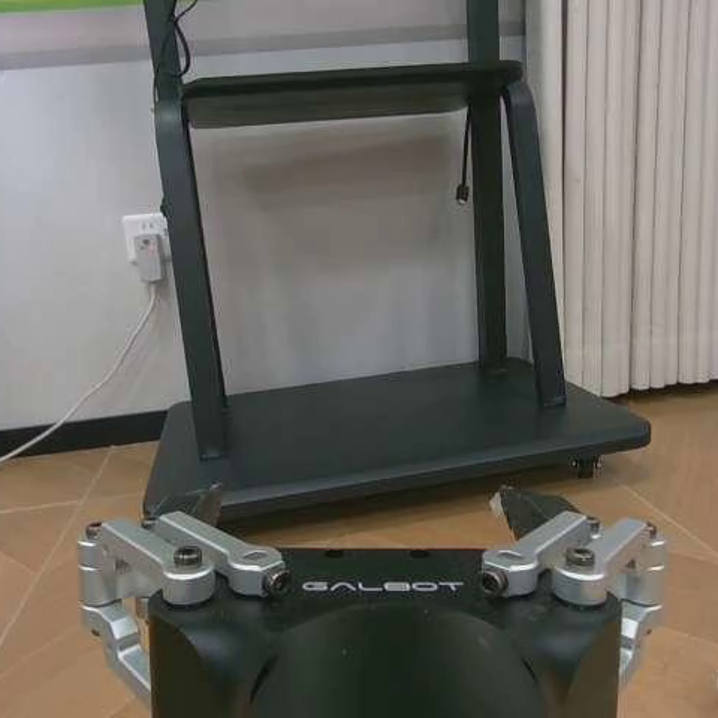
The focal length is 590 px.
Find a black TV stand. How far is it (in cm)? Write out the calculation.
Location: (292, 448)
Edges: (396, 68), (396, 489)
Apparent span = 489 − 68 = 421 px
Real span ≈ 56.2 cm
Distance = focal length × real span / apparent span = 590 × 56.2 / 421 = 78.8 cm
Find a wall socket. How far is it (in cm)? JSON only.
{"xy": [136, 225], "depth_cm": 106.3}
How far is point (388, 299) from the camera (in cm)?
116.5
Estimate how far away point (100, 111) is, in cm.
101.6
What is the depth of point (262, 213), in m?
1.092
